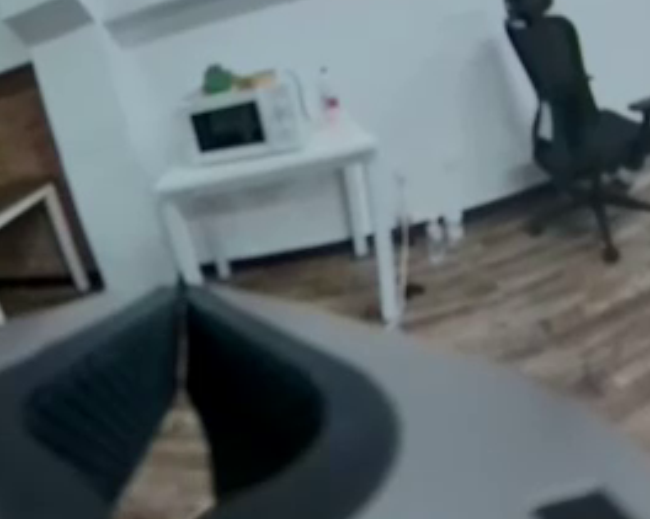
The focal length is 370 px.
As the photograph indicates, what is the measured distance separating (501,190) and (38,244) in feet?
7.782

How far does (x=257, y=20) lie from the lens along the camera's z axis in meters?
1.258

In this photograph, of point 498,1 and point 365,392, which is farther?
point 498,1

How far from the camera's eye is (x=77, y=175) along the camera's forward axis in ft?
4.481

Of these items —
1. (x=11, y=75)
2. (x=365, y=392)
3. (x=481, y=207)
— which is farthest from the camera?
(x=481, y=207)

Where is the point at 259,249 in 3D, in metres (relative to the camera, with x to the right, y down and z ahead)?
(-0.298, -0.039, 1.800)

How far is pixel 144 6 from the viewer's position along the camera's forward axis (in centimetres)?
111.5

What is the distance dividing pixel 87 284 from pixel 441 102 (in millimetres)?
1915

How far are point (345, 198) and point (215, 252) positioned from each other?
0.653 meters

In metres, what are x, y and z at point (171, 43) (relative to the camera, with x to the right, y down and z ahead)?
(-0.589, -0.861, 1.245)

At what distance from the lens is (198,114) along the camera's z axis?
0.981 metres

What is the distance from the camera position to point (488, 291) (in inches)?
64.81

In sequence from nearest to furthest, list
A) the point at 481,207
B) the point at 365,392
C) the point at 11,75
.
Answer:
the point at 365,392
the point at 11,75
the point at 481,207

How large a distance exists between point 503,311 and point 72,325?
1710mm

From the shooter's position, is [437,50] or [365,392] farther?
[437,50]

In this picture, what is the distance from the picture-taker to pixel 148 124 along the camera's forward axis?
141.3 centimetres

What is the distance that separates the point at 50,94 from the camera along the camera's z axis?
3.777 ft

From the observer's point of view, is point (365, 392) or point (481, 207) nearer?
point (365, 392)

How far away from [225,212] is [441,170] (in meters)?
0.994

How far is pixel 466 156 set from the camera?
5.664 ft

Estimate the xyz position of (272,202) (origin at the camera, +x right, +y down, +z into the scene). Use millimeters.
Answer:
(-229, -246, 1695)

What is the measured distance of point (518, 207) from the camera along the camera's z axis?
1870mm

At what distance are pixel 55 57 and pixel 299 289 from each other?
1448mm
